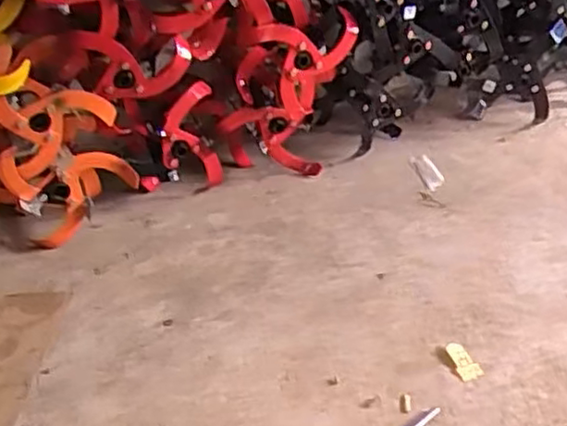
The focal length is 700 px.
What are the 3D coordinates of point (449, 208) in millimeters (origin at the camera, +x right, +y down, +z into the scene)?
(387, -10, 1622)

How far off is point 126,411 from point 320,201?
0.722 meters

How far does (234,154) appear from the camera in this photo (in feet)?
6.600

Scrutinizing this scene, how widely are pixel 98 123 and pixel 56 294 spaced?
1.434ft

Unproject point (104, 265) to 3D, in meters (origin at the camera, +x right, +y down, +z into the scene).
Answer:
(-0.422, 0.123, 1.658)

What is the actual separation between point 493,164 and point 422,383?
0.712 m

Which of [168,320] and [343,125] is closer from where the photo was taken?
[168,320]

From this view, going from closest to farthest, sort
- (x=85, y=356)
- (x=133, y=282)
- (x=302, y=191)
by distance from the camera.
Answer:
(x=85, y=356) < (x=133, y=282) < (x=302, y=191)

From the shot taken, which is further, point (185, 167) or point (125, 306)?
point (185, 167)

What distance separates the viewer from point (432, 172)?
1745 millimetres

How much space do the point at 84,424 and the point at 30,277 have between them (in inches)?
19.59

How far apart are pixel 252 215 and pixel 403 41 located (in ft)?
1.880

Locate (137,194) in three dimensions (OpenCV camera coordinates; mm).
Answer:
(-387, -48, 1865)

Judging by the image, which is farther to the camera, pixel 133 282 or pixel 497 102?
pixel 497 102

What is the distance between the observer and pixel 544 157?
1742mm

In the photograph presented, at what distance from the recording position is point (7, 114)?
1.551 meters

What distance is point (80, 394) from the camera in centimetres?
133.5

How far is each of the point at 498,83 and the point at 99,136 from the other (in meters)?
1.035

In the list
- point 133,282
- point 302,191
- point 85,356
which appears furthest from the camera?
point 302,191

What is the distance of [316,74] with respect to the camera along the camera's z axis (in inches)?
67.45

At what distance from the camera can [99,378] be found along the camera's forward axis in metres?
1.357

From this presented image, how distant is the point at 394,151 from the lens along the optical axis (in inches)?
73.91

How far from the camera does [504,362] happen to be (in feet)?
4.160
